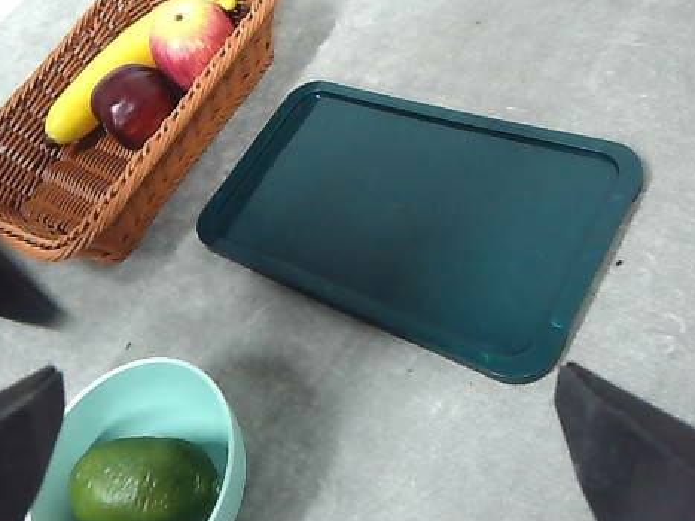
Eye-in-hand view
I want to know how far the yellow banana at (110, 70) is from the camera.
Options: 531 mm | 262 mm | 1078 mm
531 mm
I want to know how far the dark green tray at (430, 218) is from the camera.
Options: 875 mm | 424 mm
424 mm
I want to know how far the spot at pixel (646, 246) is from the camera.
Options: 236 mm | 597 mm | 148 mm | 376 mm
376 mm
